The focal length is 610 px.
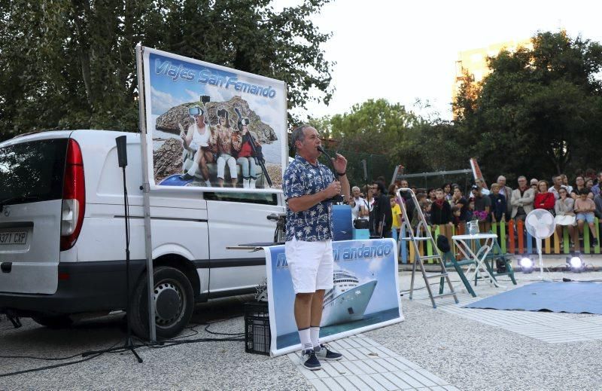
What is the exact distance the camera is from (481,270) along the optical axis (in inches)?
447

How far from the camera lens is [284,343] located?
559cm

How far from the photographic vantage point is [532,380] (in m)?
4.45

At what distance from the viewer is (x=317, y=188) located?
5.21 meters

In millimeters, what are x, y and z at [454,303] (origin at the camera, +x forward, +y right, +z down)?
(8383, 2122, 1501)

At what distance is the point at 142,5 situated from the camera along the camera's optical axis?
15227mm

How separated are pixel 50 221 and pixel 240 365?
7.64ft

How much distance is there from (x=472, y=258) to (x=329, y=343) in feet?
15.5

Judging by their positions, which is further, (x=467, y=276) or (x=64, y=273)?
(x=467, y=276)

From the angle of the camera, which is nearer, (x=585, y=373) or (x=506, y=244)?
(x=585, y=373)

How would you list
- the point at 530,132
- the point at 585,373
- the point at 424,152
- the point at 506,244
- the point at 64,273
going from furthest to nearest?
the point at 424,152
the point at 530,132
the point at 506,244
the point at 64,273
the point at 585,373

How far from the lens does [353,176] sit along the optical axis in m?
19.1

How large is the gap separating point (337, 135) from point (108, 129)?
180ft

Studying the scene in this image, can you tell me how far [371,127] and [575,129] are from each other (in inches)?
1711

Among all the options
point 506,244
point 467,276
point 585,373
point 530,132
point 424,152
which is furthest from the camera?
point 424,152

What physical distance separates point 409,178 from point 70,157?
19.7m

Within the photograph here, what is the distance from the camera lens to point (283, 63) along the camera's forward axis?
15984mm

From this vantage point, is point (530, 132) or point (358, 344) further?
point (530, 132)

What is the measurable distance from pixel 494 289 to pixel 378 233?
3965 mm

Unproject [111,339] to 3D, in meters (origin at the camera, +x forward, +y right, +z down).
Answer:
(6.73, -2.10, 1.60)

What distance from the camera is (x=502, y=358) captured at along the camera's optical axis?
5.16m

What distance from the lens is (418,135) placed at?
120 feet

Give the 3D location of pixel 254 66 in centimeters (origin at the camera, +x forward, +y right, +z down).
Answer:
(1588, -121, -338)
